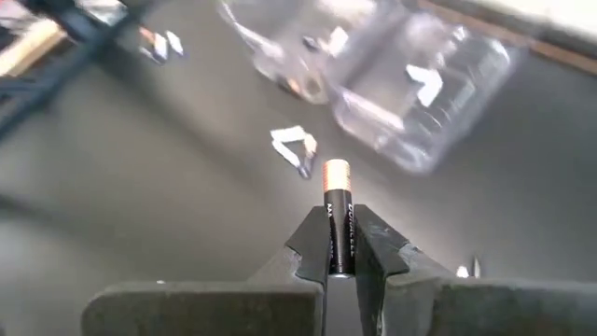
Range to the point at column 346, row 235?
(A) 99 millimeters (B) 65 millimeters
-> A
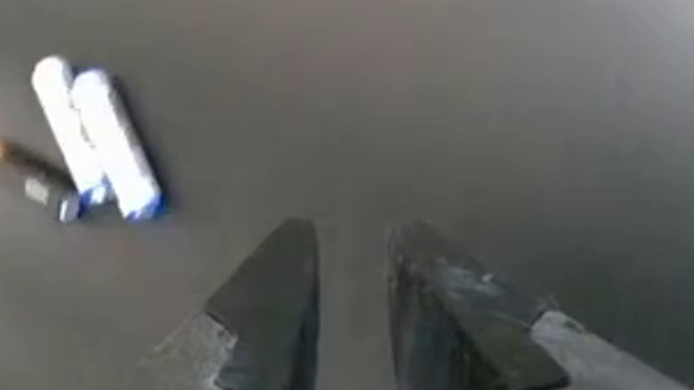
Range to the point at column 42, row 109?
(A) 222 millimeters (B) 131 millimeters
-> A
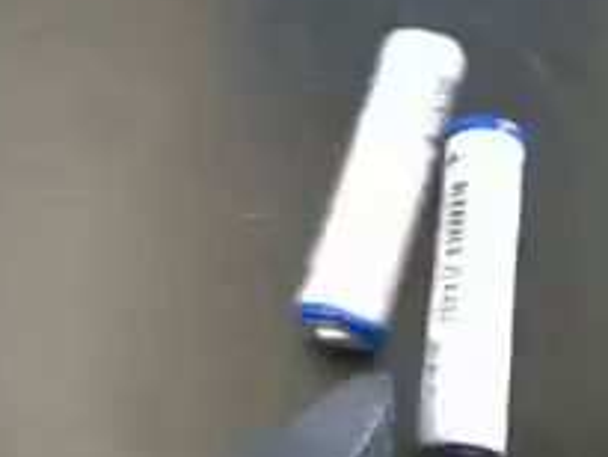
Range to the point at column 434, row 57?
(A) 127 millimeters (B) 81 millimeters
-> A
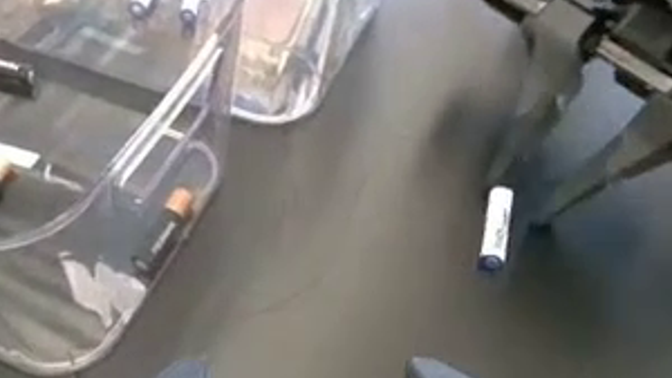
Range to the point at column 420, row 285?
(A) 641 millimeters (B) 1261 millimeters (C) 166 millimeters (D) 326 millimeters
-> D
